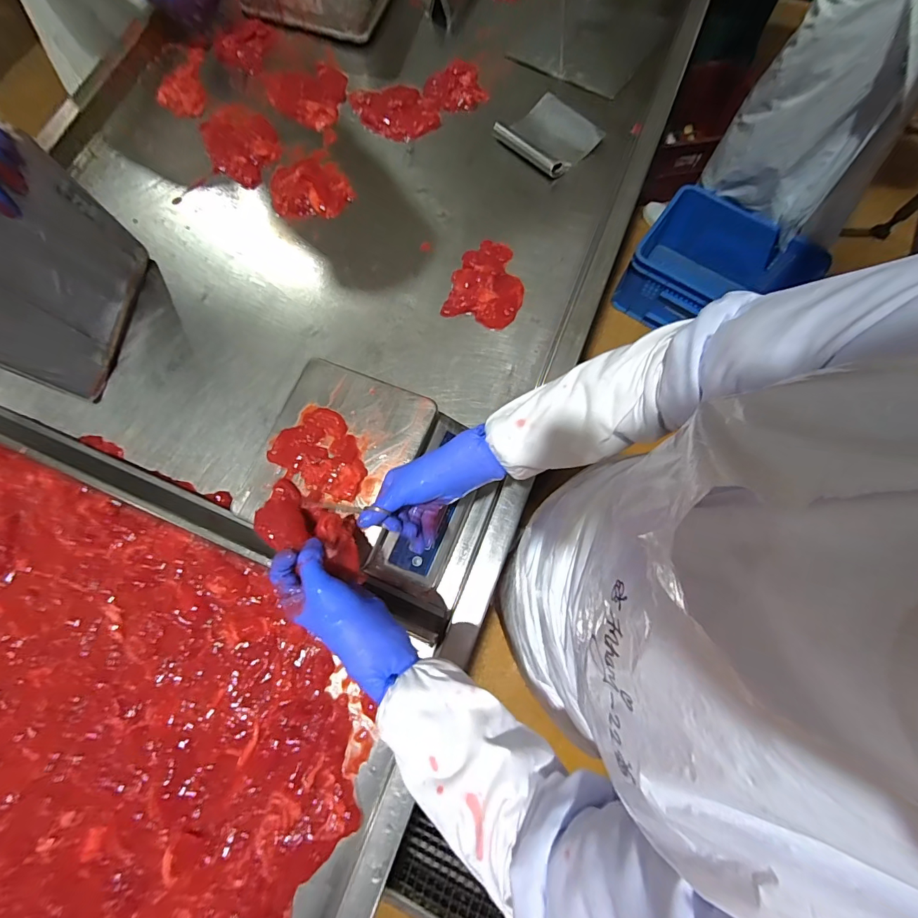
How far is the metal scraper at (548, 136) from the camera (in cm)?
78.9
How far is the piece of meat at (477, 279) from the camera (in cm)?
70.3
